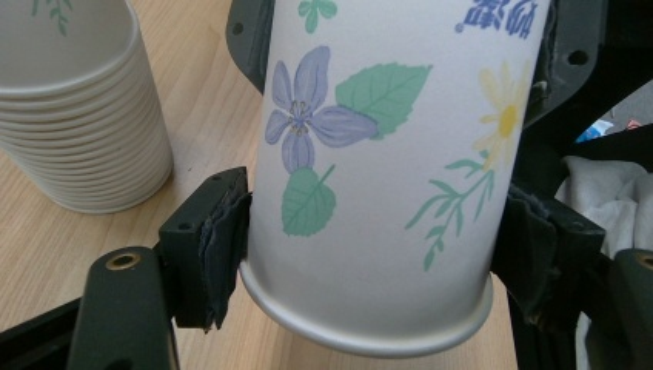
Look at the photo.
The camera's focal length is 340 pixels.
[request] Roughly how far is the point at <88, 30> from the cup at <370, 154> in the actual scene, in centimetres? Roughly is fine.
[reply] Just about 11 cm.
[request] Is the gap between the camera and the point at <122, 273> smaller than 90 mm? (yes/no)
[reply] yes
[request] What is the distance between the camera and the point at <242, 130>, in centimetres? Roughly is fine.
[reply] Maybe 24 cm.
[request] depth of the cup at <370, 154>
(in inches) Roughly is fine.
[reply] The cup at <370, 154> sits about 2 in away.
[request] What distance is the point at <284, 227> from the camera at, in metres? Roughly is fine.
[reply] Roughly 0.07 m.
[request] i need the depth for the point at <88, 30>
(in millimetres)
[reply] Close to 112 mm.
